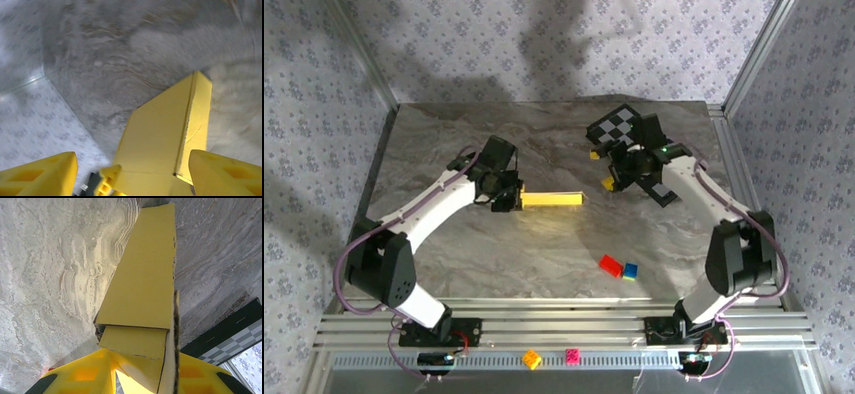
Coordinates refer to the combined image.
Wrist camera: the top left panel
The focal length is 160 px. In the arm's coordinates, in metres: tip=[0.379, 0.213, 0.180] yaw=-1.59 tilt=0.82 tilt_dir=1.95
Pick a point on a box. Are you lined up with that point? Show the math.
Box: at (163, 139)
Going straight down, the gripper lands at: (234, 57)
Gap right in the image: about -0.021 m
Gap up in the image: about -0.084 m
Image right, in the arm's axes = (cos(yaw), sin(yaw)) = (cos(-1.59), sin(-1.59)) = (-0.019, -1.000)
Image up, in the arm's axes = (-sin(yaw), cos(yaw)) = (1.000, -0.019)
Move = gap right * image right + gap up * image up = -0.021 * (-0.019, -1.000) + (-0.084) * (1.000, -0.019) = (-0.084, 0.023) m
Goal = tip + move = (0.379, 0.213) + (-0.084, 0.023) = (0.295, 0.236) m
Length of the move = sqrt((-0.084)^2 + 0.023^2) = 0.087 m
Lined up (within 0.02 m)? 0.087 >= 0.02, so no
